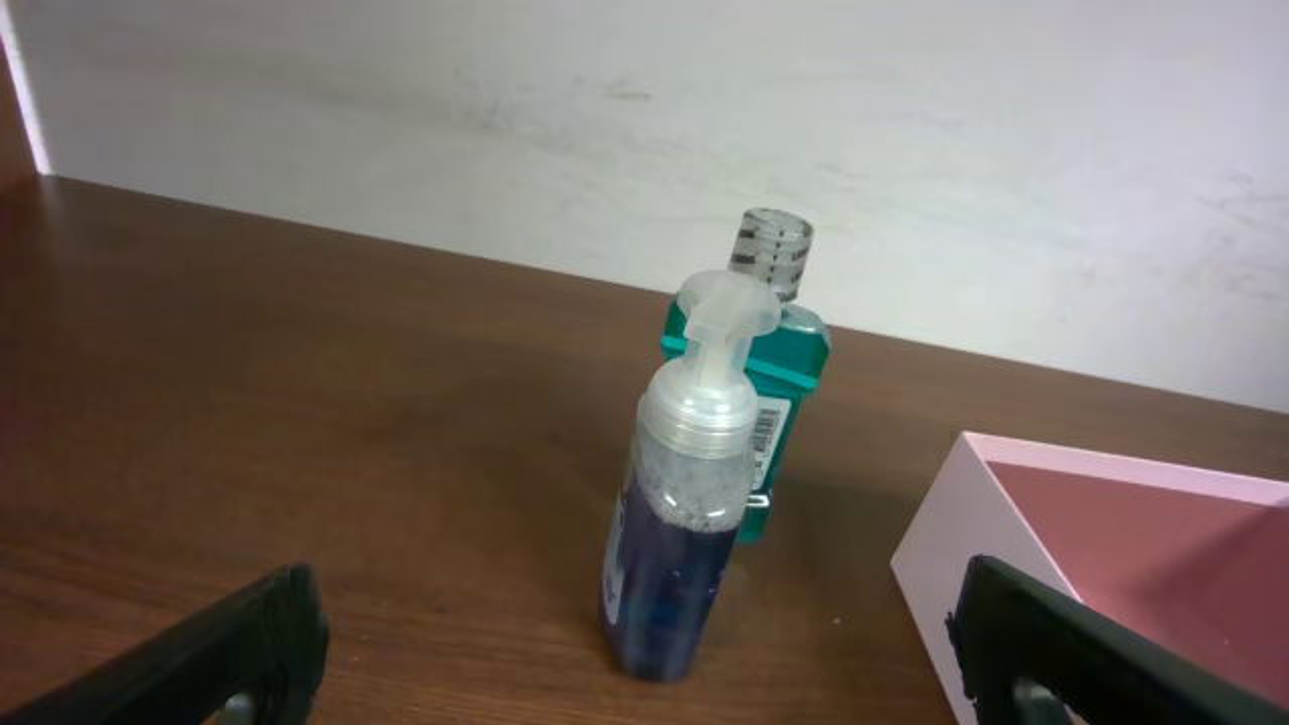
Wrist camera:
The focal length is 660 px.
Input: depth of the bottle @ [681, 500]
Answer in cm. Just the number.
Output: 23.0
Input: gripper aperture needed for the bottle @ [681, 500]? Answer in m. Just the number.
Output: 0.045
